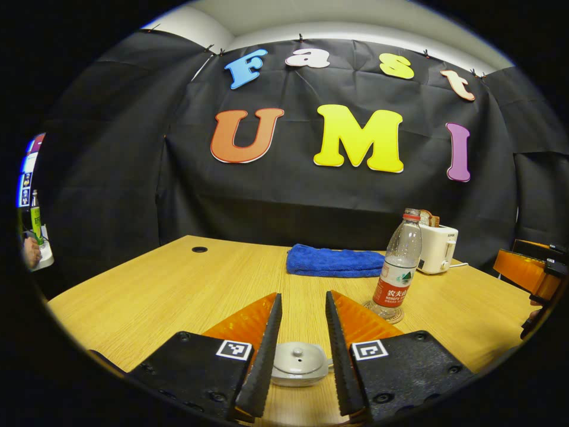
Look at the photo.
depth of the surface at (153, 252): 0.48 metres
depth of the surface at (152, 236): 0.72 metres
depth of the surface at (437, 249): 0.38 metres
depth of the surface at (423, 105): 0.52 metres
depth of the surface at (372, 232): 0.63 metres
